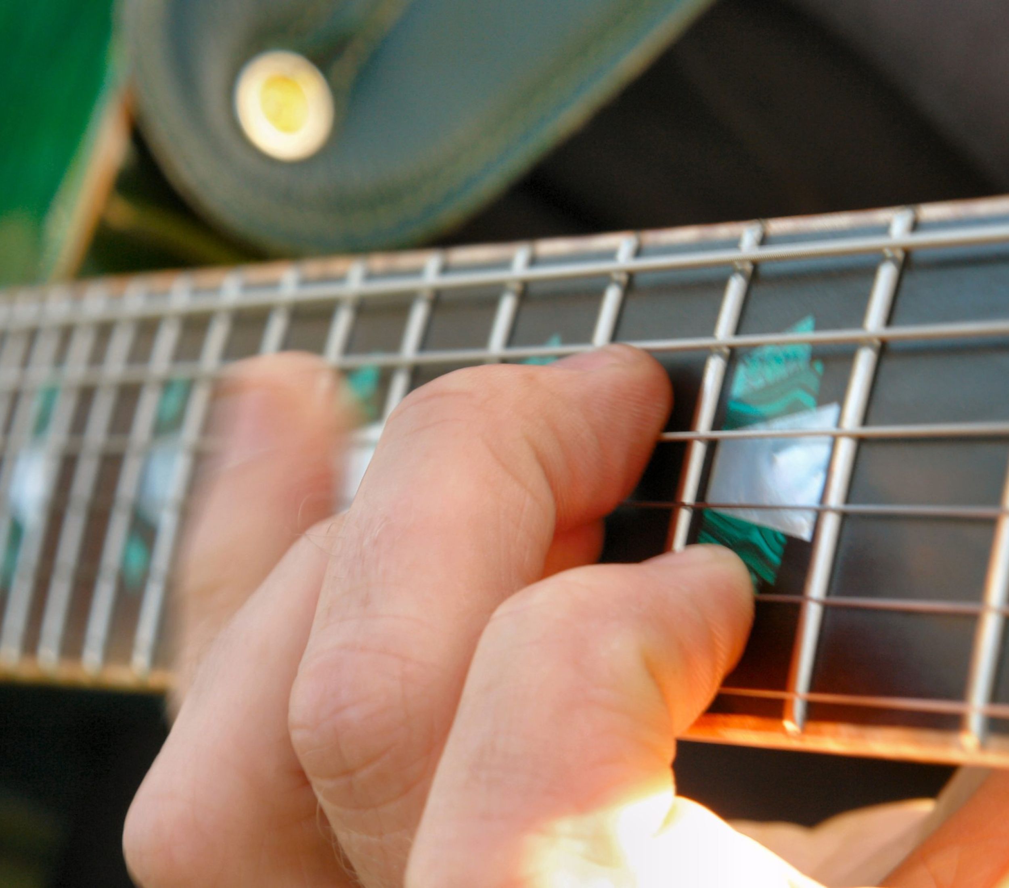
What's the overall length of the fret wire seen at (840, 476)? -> 4.8 cm
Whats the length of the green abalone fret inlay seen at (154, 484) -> 3.1 cm
